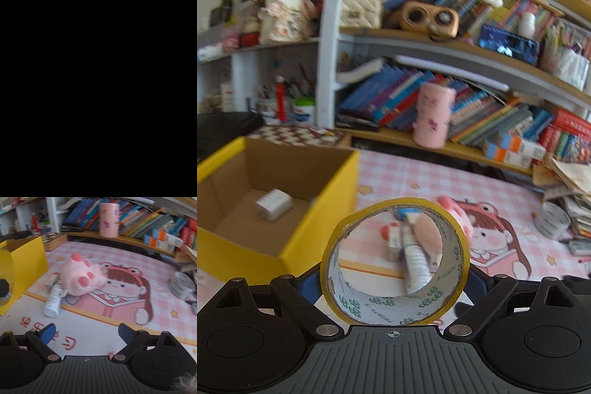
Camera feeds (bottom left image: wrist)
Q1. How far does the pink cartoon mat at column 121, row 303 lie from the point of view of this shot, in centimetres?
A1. ~24 centimetres.

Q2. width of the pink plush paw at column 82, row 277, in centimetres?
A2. ~2 centimetres.

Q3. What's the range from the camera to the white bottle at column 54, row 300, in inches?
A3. ~9 inches.

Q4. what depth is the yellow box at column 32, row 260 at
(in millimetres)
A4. ~273 millimetres.

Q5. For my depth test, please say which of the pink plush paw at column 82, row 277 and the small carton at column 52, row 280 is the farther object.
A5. The small carton.

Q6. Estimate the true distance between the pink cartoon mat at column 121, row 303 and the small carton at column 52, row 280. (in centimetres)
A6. ~17 centimetres.

